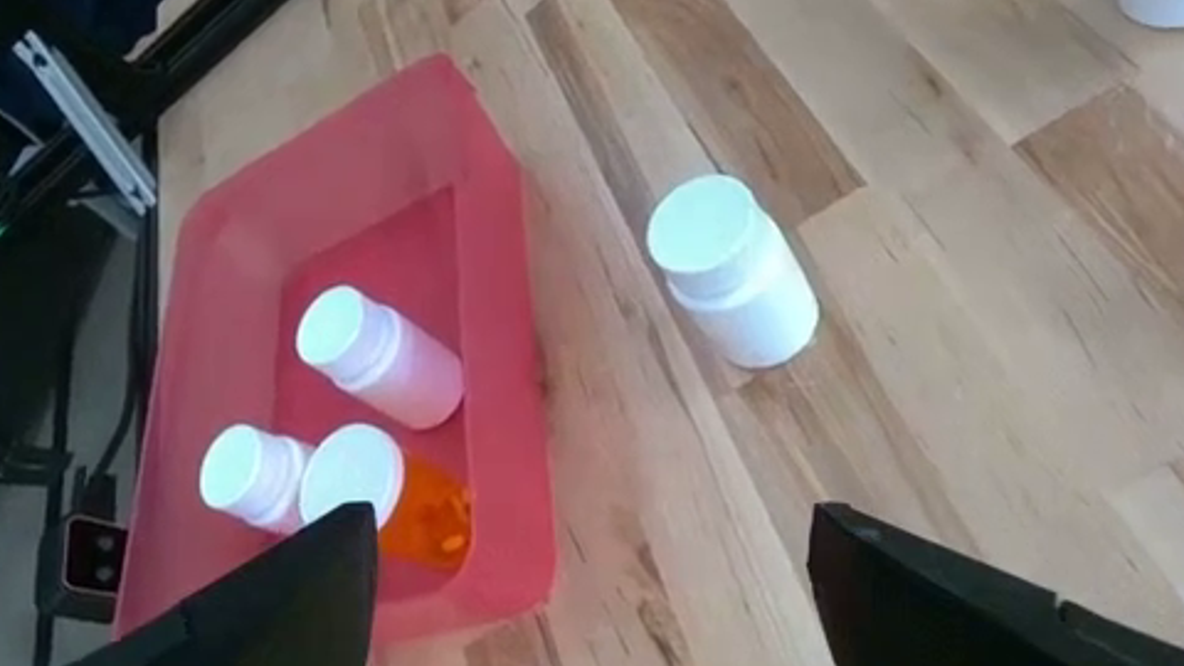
**If the red basket @ (376, 208) were pushed sideways toward the image's middle, would it go left or right?**
right

**If you stood in front of the camera looking at it, would the red basket @ (376, 208) be on your left?**
no

